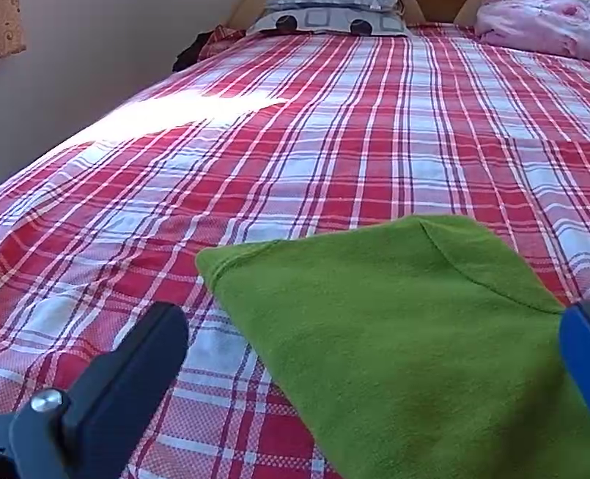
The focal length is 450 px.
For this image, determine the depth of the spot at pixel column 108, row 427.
3.1 inches
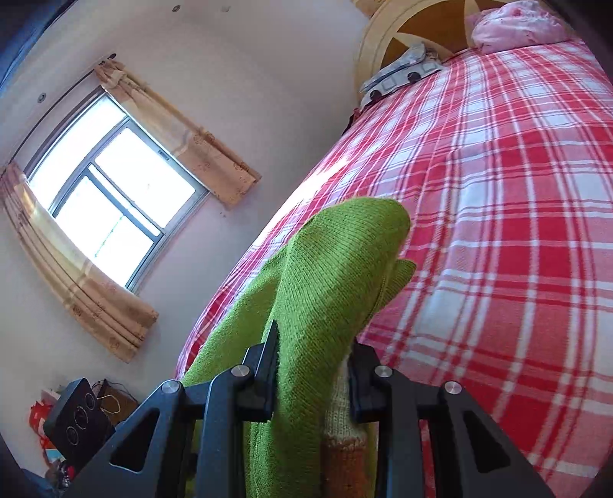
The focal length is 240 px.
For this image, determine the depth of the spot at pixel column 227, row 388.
2.7 inches
